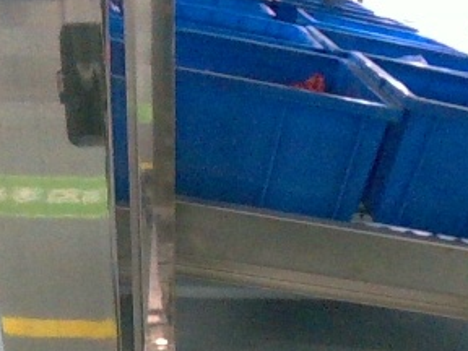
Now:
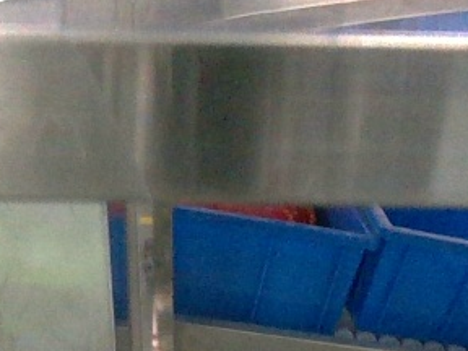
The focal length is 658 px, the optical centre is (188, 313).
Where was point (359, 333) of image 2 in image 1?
[379, 220]
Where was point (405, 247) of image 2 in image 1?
[432, 120]
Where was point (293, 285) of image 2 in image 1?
[307, 165]
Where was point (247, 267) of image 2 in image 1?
[257, 143]
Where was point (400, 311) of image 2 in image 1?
[424, 198]
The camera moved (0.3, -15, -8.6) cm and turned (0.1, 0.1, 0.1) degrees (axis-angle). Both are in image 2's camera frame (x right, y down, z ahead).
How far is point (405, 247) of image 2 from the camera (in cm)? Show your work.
Same point in image 1: (432, 120)
Lens distortion: small
With the camera's turn undone = (432, 120) rotated by (-0.1, -0.1, -0.1) degrees = (430, 121)
Shift in y = 121 − 247 = -126 px
Pixels from centre = 121 − 313 = -192 px
Depth = (focal length × move down − pixels from centre × move ahead) ÷ shift = (658 × (-15) − (-192) × (-8.6)) ÷ (-126) = (-9870 − 1651.2) ÷ (-126) = -11521.2 ÷ (-126) = 91.4 cm
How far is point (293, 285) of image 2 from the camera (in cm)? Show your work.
Same point in image 1: (307, 165)
Lens distortion: small
With the camera's turn undone = (307, 165) rotated by (-0.1, -0.1, -0.1) degrees = (306, 166)
Shift in y = 166 − 285 = -119 px
Pixels from centre = 166 − 313 = -147 px
Depth = (focal length × move down − pixels from centre × move ahead) ÷ shift = (658 × (-15) − (-147) × (-8.6)) ÷ (-119) = (-9870 − 1264.2) ÷ (-119) = -11134.2 ÷ (-119) = 93.6 cm
